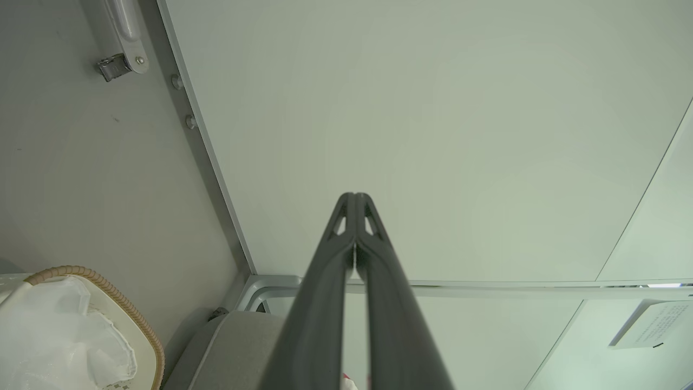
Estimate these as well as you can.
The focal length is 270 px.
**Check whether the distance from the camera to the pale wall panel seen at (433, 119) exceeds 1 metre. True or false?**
False.

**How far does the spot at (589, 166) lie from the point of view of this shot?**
The spot at (589, 166) sits about 0.550 metres away.

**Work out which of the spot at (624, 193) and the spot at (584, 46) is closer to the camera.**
Closer: the spot at (584, 46)

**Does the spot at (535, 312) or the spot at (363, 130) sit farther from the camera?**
It's the spot at (535, 312).

